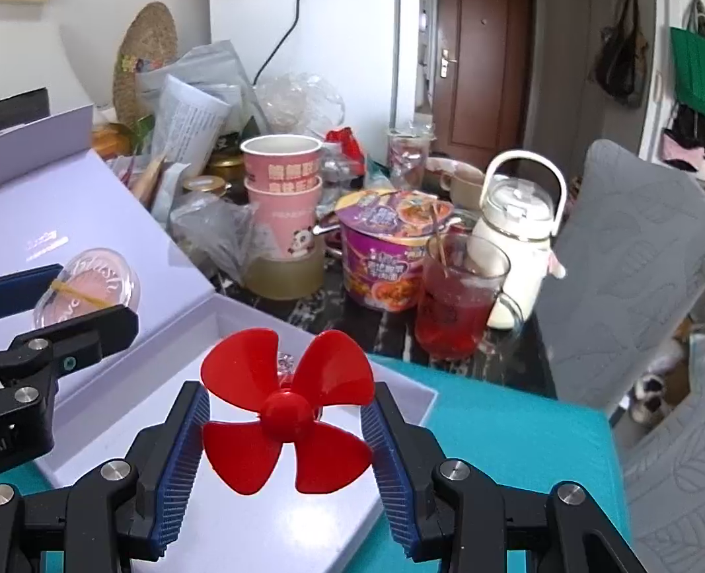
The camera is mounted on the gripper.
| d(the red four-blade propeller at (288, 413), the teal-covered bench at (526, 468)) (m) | 0.272 |
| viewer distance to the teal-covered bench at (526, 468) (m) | 0.289 |
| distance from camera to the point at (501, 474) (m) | 0.288 |
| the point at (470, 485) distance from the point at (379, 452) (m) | 0.029 |
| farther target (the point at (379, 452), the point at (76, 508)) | point at (379, 452) |
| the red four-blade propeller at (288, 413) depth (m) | 0.103 |
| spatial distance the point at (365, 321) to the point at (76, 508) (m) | 0.410 |
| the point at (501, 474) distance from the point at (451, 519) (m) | 0.261 |
